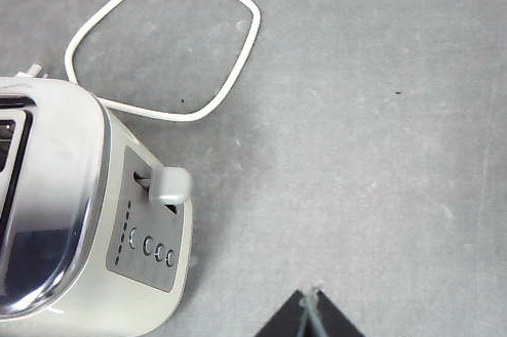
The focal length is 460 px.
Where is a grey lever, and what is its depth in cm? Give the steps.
Position in the image: (169, 183)
Edges: (142, 185), (191, 185)
Size in the image = 191 - 142 = 49 px
Real size ≈ 3.6 cm
Distance from the camera = focal length * real size / size in the image = 460 * 3.6 / 49 = 33.8 cm
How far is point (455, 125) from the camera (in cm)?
45.5
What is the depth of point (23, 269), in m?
0.252
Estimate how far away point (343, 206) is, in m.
0.439
